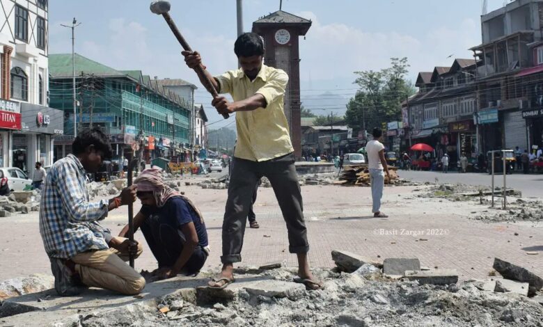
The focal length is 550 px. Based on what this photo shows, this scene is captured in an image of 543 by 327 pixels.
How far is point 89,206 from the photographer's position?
3.96 meters

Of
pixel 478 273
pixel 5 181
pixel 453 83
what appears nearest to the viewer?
pixel 478 273

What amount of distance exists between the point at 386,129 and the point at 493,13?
24.6 metres

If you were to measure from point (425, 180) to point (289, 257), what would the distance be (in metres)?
23.5

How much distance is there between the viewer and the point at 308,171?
37125mm

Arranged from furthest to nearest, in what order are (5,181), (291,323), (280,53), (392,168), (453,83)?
(453,83), (280,53), (392,168), (5,181), (291,323)

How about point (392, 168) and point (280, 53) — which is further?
point (280, 53)

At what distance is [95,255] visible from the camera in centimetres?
412

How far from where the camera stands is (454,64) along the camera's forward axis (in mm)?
55469

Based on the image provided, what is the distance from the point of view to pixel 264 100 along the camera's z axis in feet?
13.3

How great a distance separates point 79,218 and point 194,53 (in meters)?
1.44

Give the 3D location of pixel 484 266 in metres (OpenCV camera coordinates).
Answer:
(2.31, 1.12, 5.94)

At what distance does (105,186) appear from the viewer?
2428cm

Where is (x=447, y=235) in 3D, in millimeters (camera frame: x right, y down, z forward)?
(2712, 1107, 8406)

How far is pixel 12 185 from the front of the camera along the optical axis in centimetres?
2194

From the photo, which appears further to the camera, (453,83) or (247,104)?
(453,83)

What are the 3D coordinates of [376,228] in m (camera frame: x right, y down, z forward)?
(1.80, 1.12, 9.40)

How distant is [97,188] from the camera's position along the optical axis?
22750mm

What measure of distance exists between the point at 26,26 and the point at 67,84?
76.5 ft

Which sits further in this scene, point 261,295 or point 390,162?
point 390,162

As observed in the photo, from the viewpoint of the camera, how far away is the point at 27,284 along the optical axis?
15.8 feet

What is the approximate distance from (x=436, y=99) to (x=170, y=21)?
56.7m

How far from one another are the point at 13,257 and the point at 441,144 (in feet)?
174
